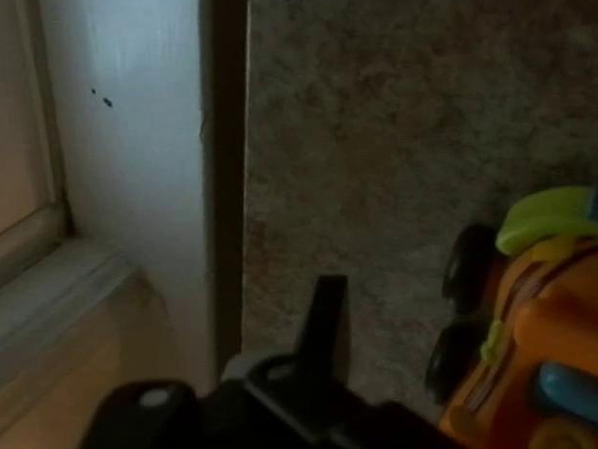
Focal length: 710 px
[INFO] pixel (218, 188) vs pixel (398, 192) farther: Pixel (218, 188).
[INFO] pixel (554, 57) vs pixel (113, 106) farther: Pixel (113, 106).
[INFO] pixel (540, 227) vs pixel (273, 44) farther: Pixel (273, 44).
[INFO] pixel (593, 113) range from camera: 19.0 cm.
